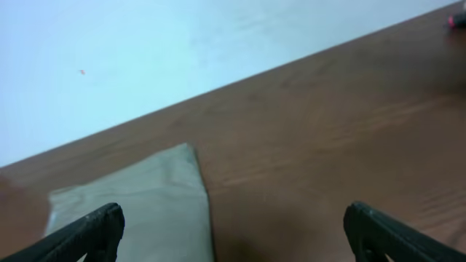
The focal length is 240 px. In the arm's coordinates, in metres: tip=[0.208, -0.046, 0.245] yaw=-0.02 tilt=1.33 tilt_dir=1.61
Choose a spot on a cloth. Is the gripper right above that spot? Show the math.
Cloth: at (156, 188)
Where the gripper would land: below the image
Offset right in the image: about -0.195 m
Offset up in the image: about 0.206 m
Image right, in the arm's axes = (cos(yaw), sin(yaw)) = (cos(-0.02), sin(-0.02)) = (1.000, -0.020)
Image up, in the arm's axes = (-sin(yaw), cos(yaw)) = (0.020, 1.000)
Move = offset right * image right + offset up * image up = -0.195 * (1.000, -0.020) + 0.206 * (0.020, 1.000) = (-0.191, 0.210) m
Goal = tip + move = (0.208, -0.046) + (-0.191, 0.210) = (0.017, 0.164) m
Distance to move = sqrt((-0.191)^2 + 0.210^2) = 0.284 m
Lined up (within 0.02 m)? 0.284 >= 0.02, so no
